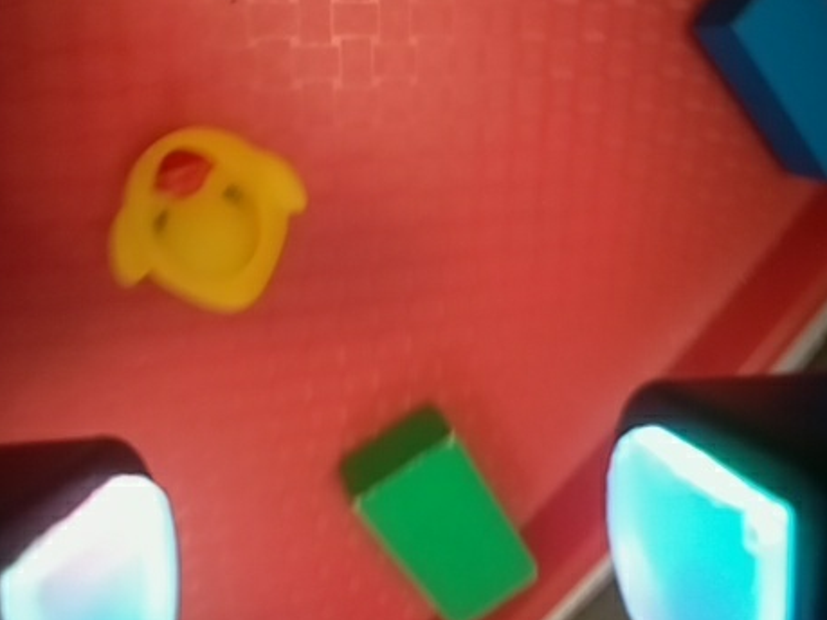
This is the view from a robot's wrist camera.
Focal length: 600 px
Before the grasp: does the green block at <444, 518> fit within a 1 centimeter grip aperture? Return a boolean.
false
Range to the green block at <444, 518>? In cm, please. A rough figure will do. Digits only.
15
